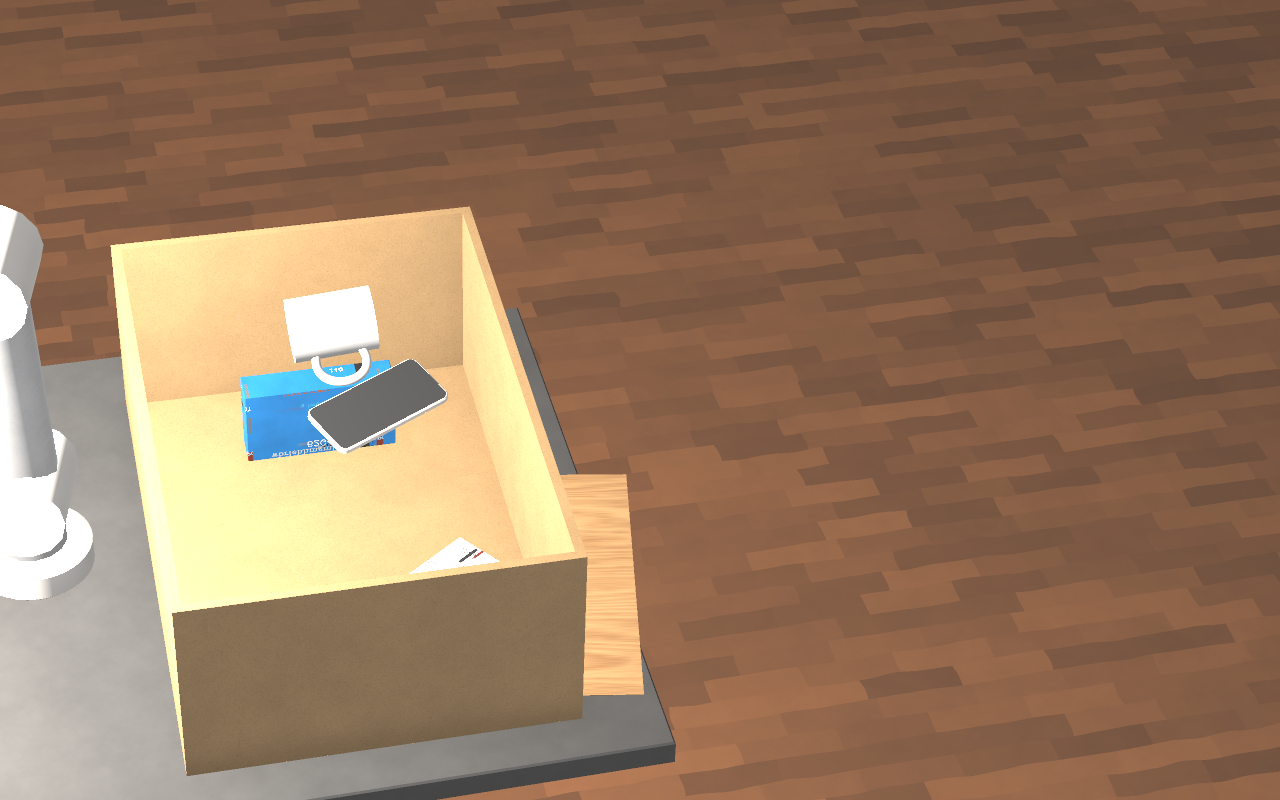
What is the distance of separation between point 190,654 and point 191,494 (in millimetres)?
451

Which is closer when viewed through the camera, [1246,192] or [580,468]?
[580,468]

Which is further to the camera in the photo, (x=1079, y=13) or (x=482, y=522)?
(x=1079, y=13)

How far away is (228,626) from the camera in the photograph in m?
2.72

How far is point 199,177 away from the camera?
4.80 metres

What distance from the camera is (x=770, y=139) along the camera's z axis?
4952mm

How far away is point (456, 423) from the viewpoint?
10.727ft

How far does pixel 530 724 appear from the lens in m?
2.90

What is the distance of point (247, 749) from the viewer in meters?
2.83

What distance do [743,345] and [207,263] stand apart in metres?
1.47

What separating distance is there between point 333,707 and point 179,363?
0.60 m

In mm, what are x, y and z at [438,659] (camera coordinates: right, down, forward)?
(-198, 254, 2815)

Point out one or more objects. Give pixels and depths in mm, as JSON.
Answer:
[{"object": "phone", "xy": [377, 406], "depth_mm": 3138}]

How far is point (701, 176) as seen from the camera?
4.86m

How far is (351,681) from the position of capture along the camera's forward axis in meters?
2.81

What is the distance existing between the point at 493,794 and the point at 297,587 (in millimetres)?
773

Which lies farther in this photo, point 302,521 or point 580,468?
point 580,468

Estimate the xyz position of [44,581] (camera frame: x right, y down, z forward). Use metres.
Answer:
(-0.623, 0.190, 3.003)
